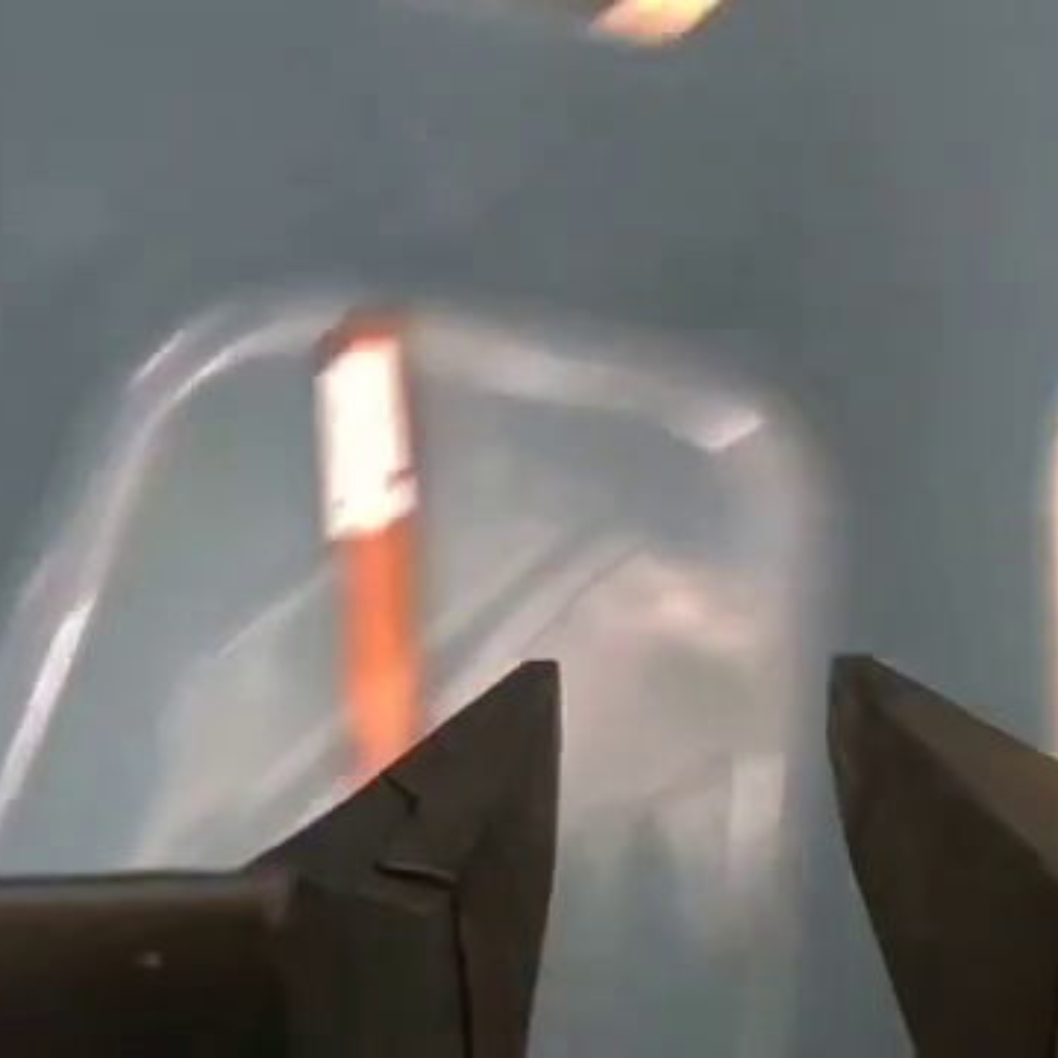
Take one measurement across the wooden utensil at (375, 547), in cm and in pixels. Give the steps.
Real size ≈ 1.7 cm
Opposite edges: (334, 550), (419, 544)
Size in pixels = √((419 − 334)² + (550 − 544)²) = 85 px
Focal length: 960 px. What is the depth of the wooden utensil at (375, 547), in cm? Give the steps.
Depth = focal length × real size ÷ size in pixels = 960 × 1.7 ÷ 85 = 19.2 cm
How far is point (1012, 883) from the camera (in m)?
0.07
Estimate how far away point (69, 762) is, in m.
0.18
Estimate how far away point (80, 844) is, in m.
0.17
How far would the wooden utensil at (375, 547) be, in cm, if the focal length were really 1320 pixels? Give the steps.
Depth = focal length × real size ÷ size in pixels = 1320 × 1.7 ÷ 85 = 26.4 cm
